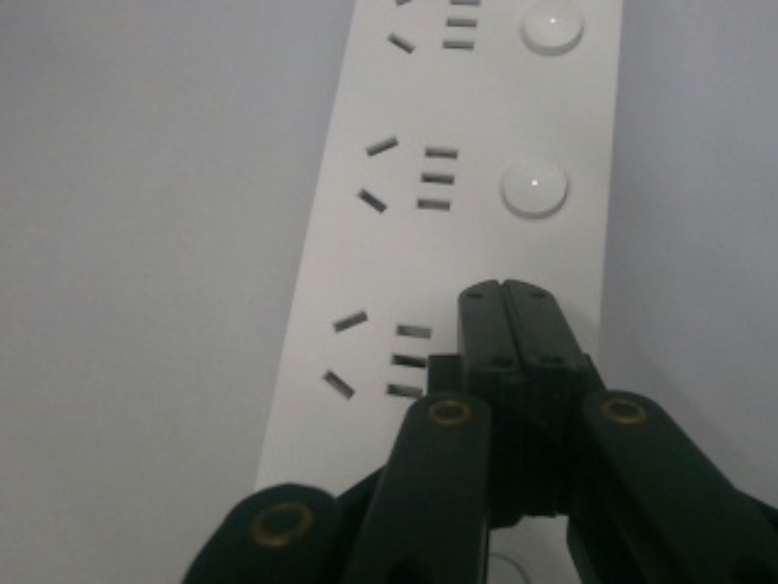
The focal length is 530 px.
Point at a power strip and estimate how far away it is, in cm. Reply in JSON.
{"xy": [460, 200], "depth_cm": 11.8}
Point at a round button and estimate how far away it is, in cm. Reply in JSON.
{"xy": [553, 40], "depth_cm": 12.4}
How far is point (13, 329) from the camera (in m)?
0.155
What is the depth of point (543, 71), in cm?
12.4
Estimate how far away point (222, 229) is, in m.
0.157
